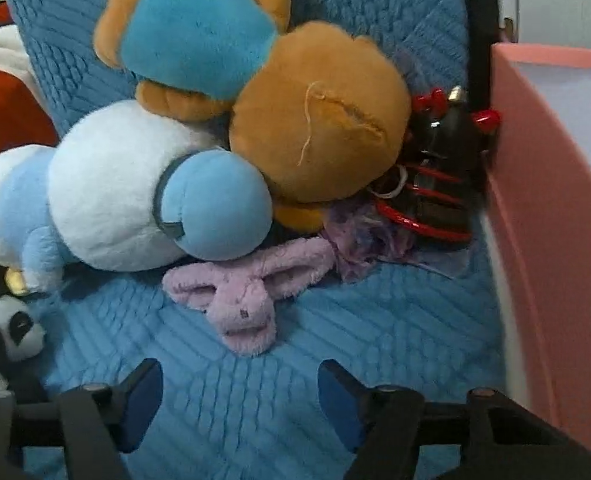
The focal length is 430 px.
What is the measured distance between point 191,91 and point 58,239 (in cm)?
13.0

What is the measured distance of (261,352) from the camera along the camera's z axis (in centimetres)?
23.9

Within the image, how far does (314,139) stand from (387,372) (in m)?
0.125

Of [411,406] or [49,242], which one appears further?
[49,242]

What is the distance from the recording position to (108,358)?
248mm

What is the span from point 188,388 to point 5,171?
0.649 feet

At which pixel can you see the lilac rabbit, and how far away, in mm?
(243,288), 236 mm

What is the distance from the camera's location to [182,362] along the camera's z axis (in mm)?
243

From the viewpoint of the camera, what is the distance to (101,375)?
239mm

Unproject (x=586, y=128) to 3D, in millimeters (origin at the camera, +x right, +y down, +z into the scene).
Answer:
(209, -80, 252)

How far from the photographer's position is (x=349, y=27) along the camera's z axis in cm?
26.0

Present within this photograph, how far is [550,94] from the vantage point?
24.1cm

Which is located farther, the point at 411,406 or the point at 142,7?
the point at 142,7

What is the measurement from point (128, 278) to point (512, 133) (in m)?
0.274

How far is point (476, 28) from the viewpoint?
0.775ft

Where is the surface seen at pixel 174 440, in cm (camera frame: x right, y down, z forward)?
(-6.2, 10.6, 20.7)

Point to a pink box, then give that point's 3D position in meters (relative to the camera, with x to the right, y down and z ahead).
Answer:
(584, 253), at (0.116, 0.003, 0.146)

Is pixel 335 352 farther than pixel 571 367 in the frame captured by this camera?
Yes

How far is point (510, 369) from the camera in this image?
21.2 cm
